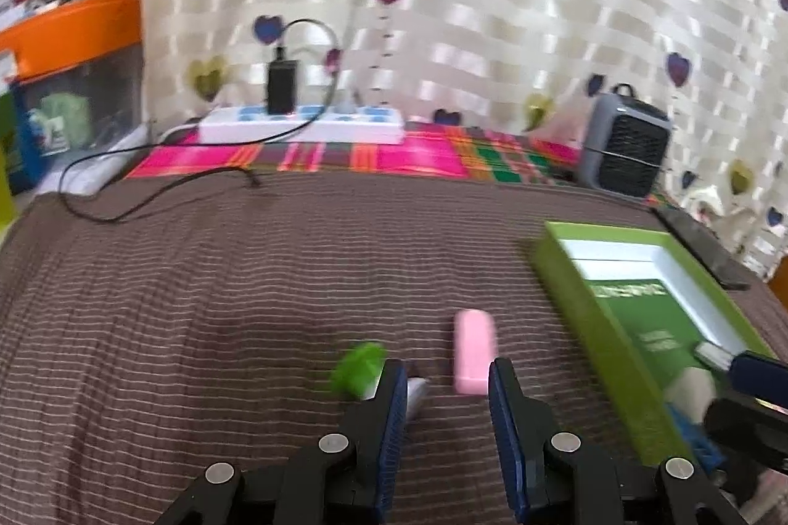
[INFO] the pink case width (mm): 22
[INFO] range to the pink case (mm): 187
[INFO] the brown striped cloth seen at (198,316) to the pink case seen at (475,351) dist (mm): 161
